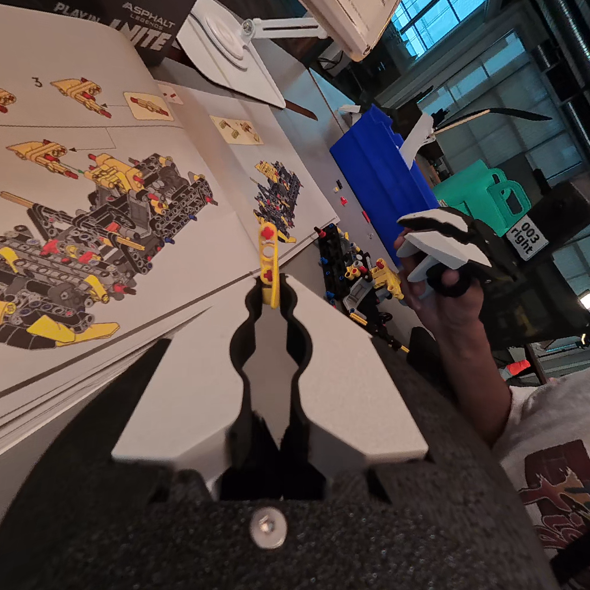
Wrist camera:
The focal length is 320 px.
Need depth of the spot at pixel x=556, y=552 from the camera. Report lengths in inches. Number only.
10.3
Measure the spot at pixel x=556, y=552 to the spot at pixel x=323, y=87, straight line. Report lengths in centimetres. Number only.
95.0
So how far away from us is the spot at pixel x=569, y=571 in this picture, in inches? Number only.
9.9
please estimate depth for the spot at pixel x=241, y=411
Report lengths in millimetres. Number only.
71
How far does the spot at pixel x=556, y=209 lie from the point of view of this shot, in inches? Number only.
12.7
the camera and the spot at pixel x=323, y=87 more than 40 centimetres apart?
yes
